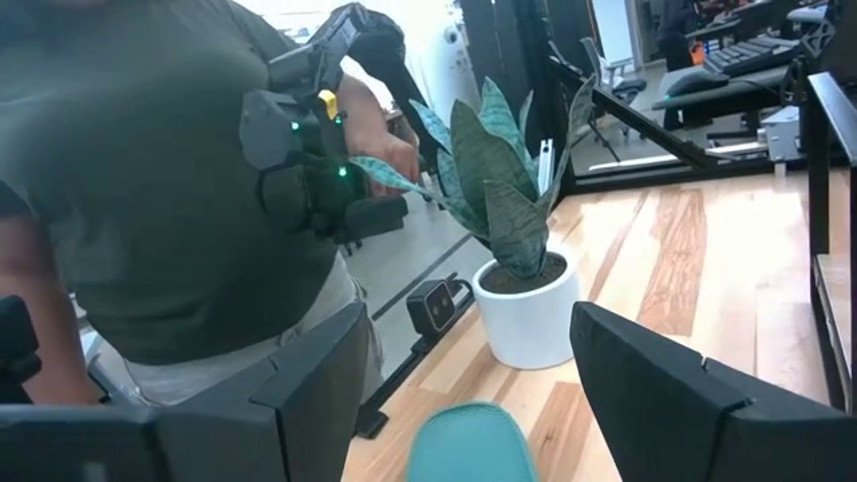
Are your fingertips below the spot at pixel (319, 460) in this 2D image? No.
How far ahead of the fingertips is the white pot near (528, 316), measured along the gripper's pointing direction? 21.9 cm ahead.
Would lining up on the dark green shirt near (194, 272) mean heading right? No
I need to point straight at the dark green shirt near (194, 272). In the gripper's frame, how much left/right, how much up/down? Shift 24.5 cm left and 12.3 cm down.
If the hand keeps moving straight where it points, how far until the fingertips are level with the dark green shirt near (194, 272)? 29.6 cm along the approach axis.
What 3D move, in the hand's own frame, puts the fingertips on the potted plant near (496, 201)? Move the gripper 3.8 cm right, 2.8 cm down and 21.6 cm forward.
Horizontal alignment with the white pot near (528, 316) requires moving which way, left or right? Confirmed: right.
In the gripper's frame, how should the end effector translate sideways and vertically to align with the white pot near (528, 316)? The sideways and vertical offset from the gripper's axis to the white pot near (528, 316) is 7.0 cm right and 12.7 cm down.
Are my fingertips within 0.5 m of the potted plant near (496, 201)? Yes
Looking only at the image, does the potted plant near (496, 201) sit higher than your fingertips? Yes.
